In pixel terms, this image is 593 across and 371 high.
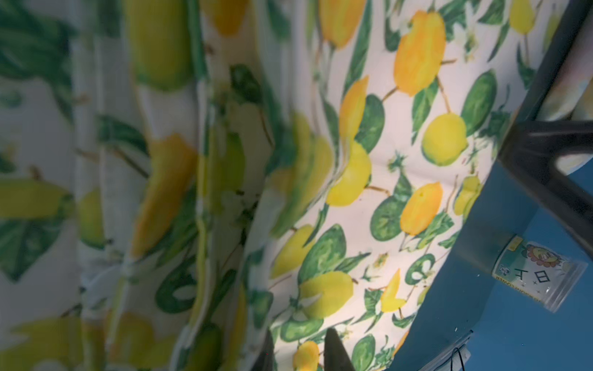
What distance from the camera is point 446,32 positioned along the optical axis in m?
0.08

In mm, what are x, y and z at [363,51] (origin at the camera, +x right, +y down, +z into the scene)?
(19, -35, 69)

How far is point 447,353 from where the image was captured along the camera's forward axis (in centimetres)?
45.4

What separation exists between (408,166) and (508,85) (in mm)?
59

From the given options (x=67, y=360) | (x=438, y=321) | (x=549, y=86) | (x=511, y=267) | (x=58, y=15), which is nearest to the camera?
(x=58, y=15)

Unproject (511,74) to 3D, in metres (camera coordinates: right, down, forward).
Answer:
(0.092, -0.044, 0.103)

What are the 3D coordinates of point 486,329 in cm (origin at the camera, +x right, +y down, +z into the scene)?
(42.0, 29.8, 53.5)

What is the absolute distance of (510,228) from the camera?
0.37 m

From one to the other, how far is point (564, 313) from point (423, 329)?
374 millimetres

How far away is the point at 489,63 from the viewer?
0.09 meters

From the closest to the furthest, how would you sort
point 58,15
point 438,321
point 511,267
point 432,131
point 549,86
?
point 58,15
point 432,131
point 549,86
point 438,321
point 511,267

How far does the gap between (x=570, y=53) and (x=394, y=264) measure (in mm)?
252

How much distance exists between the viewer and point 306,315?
0.332 feet

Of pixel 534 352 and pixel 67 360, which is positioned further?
pixel 534 352

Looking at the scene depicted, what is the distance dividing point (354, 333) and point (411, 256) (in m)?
0.05

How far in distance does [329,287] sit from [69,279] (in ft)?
0.27

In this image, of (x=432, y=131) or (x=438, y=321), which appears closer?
(x=432, y=131)

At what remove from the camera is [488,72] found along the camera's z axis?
96mm

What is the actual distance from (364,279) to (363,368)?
0.209 ft

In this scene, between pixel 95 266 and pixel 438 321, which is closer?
pixel 95 266

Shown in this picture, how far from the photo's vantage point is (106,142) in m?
0.05

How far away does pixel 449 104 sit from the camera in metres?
0.09

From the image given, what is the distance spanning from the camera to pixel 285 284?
92 millimetres
